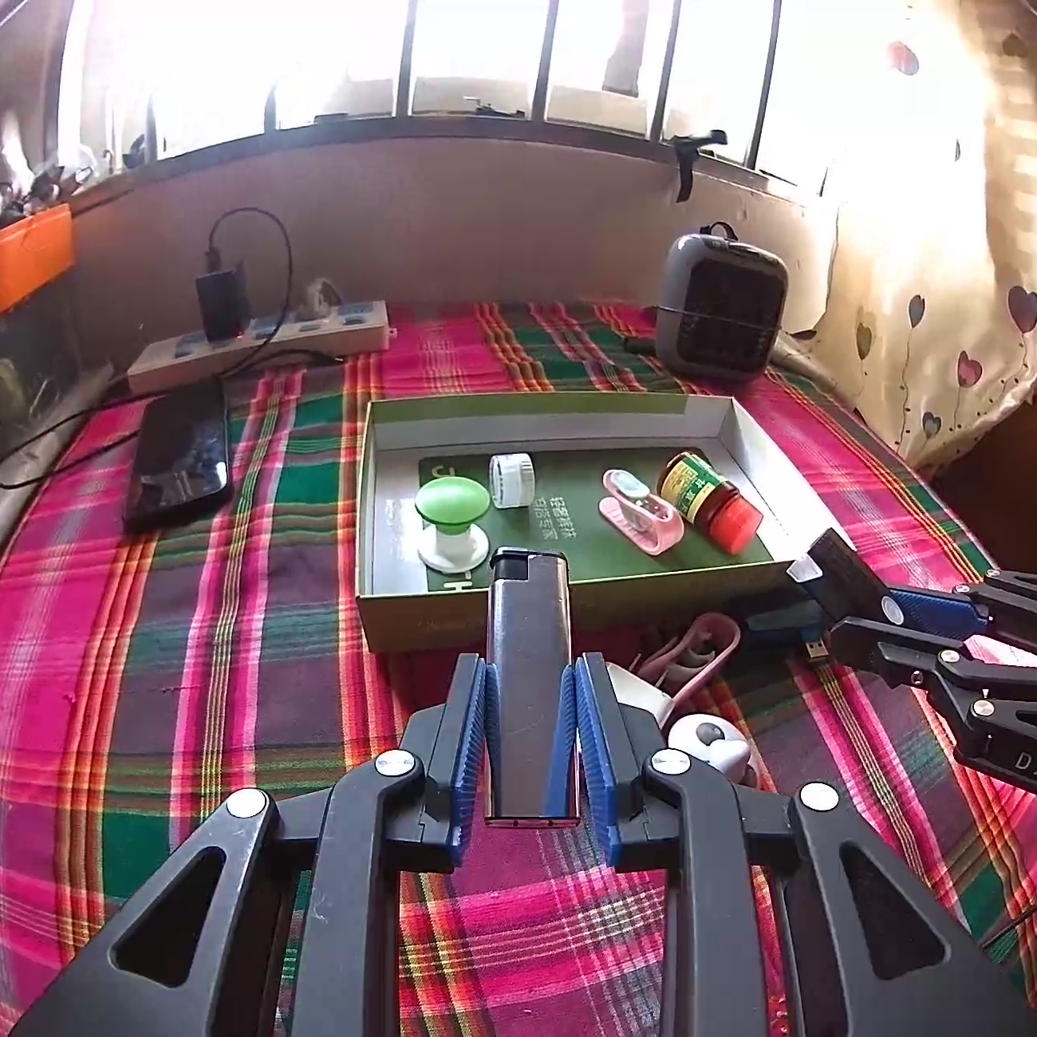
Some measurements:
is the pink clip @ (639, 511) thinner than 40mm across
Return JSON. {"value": true}
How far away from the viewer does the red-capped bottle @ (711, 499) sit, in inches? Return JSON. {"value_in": 9.5}
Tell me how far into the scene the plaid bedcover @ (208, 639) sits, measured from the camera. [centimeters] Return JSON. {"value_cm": 18.5}
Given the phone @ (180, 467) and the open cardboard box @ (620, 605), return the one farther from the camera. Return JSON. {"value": "phone"}
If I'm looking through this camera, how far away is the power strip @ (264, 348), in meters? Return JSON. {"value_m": 0.357}
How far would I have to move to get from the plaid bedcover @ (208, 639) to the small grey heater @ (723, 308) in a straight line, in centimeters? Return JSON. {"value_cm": 43.9}
